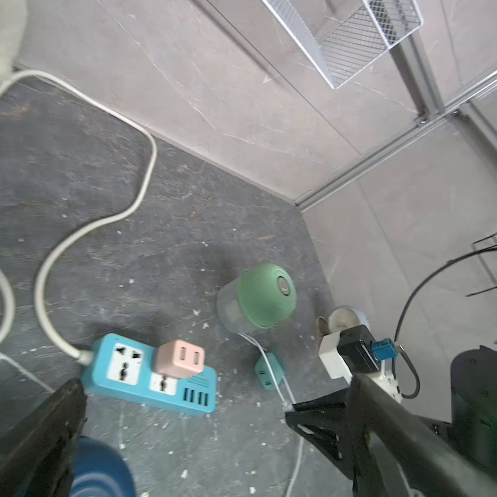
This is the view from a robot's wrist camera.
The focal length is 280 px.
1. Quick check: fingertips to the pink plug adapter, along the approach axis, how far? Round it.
14 centimeters
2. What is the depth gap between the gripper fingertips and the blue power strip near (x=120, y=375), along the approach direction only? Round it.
13 centimeters
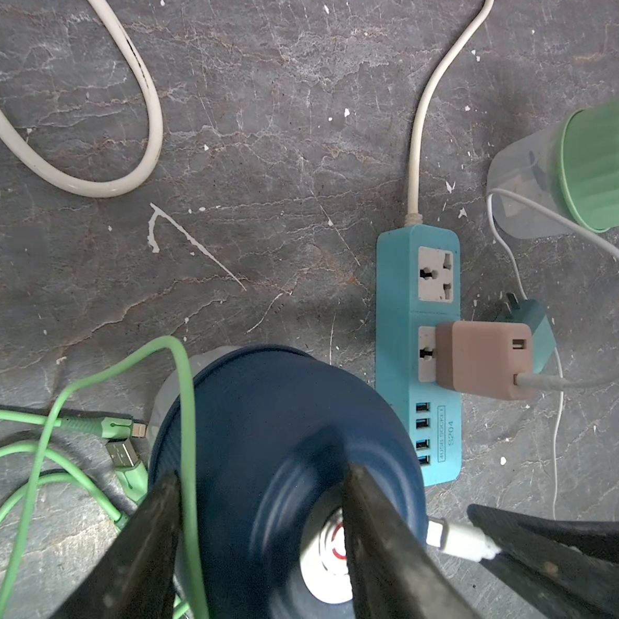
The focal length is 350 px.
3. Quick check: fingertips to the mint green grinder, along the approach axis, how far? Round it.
18 centimeters
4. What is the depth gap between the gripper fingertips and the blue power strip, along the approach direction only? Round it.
11 centimeters
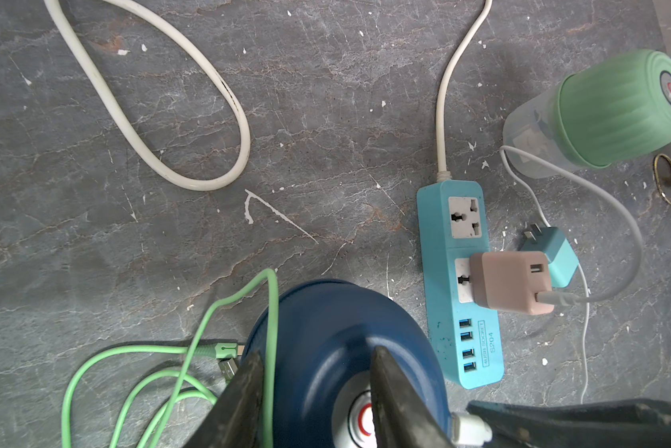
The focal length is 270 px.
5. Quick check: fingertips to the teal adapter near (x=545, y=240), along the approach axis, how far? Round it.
17 centimeters
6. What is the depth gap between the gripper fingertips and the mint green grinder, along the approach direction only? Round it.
17 centimeters
